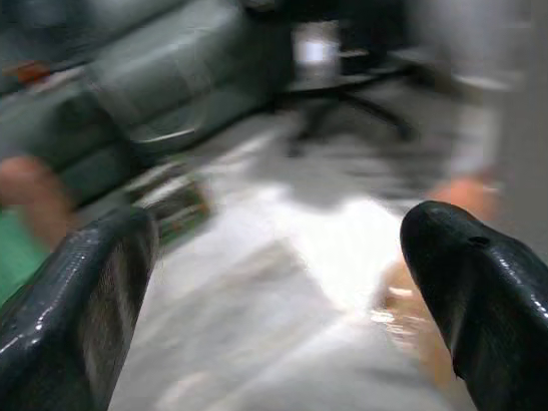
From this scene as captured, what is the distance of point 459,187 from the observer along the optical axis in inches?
33.88

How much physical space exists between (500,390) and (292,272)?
1002mm

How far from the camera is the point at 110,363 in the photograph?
7.3 centimetres

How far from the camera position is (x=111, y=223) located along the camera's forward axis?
0.08 metres

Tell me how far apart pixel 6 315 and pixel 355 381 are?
2.903 feet

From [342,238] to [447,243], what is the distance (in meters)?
1.03

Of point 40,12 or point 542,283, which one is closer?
point 542,283

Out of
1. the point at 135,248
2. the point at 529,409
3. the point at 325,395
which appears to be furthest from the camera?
the point at 325,395

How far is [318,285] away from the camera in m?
1.01

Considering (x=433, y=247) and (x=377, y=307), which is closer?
(x=433, y=247)

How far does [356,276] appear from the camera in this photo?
1004 mm

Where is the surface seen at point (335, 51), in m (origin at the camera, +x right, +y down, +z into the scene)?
(0.148, -0.374, 0.993)

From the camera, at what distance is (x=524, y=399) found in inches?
2.51

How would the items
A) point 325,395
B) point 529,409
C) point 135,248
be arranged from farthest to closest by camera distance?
point 325,395
point 135,248
point 529,409

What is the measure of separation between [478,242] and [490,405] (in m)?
0.03

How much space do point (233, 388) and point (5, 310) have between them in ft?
3.02

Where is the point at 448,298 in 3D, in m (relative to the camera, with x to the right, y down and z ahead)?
(0.036, 0.019, 0.084)

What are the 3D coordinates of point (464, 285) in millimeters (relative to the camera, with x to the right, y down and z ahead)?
(36, 15, 78)

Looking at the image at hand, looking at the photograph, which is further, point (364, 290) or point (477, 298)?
point (364, 290)

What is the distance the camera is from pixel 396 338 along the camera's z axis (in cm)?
87.7

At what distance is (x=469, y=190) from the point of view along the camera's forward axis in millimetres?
849

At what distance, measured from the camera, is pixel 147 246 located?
0.09m
